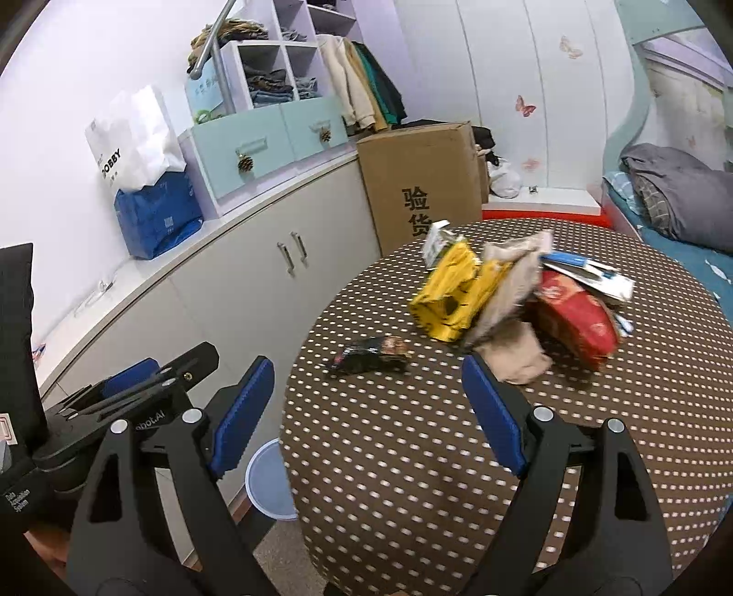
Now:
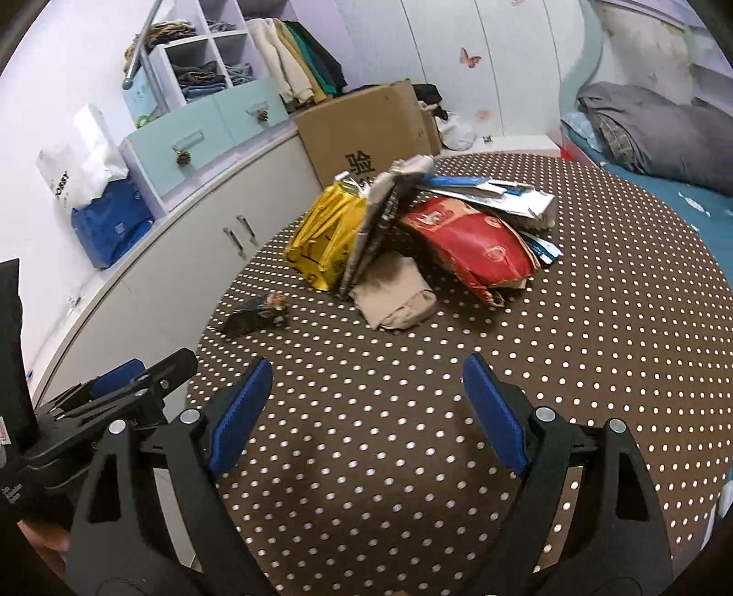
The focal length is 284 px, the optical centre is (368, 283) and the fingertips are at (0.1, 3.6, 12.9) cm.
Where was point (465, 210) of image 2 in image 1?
[575, 288]
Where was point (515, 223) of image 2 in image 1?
[606, 301]
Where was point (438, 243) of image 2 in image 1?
[561, 316]
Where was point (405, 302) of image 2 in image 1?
[529, 362]
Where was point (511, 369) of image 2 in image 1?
[601, 419]
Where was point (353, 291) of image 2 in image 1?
[481, 347]
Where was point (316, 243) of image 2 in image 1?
[448, 297]
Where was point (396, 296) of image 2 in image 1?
[521, 356]
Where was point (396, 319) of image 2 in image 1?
[523, 377]
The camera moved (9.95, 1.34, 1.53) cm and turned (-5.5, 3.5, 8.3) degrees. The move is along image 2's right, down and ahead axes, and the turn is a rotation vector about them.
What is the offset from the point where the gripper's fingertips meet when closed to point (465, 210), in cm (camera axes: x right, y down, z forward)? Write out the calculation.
In image 1: (575, 288)
Lens distortion: too large to triangulate
Depth by eye ≈ 20.2 cm
Right of the camera ≈ 7.4 cm
Down from the camera ≈ -5.5 cm
Offset = (right, down, depth) - fingertips = (7.4, -5.5, 20.2) - (0.1, 3.6, 12.9) = (7.3, -9.1, 7.3) cm
Would the fingertips close on that exact spot? no
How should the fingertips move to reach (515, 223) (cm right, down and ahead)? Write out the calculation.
In image 1: (606, 301)
Lens distortion: too large to triangulate
Depth by eye ≈ 19.7 cm
Right of the camera ≈ 11.5 cm
Down from the camera ≈ -4.7 cm
Offset = (right, down, depth) - fingertips = (11.5, -4.7, 19.7) - (0.1, 3.6, 12.9) = (11.4, -8.3, 6.8) cm
Would the fingertips close on that exact spot? no
